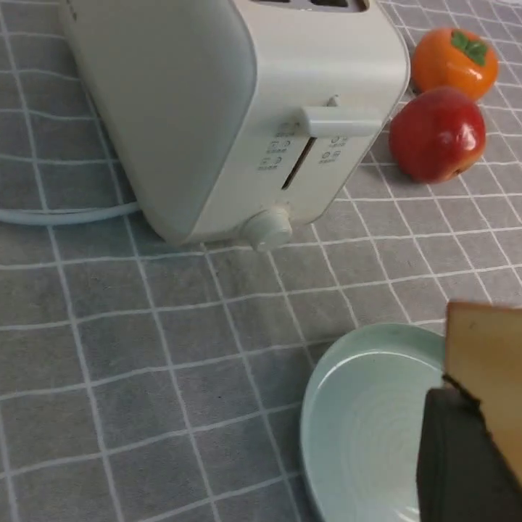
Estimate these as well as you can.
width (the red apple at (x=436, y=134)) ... 3.1 inches.
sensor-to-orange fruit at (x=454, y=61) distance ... 24.2 inches.
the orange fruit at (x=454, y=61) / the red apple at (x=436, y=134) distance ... 4.9 inches.
